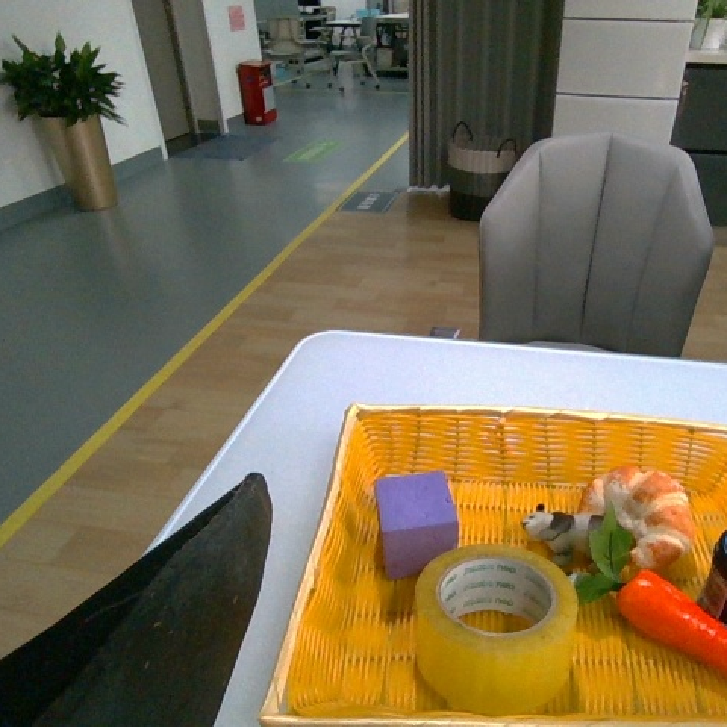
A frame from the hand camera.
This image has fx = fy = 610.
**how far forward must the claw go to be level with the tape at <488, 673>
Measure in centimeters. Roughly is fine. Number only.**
15

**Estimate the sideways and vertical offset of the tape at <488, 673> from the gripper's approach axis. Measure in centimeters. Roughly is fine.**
right 1, down 27

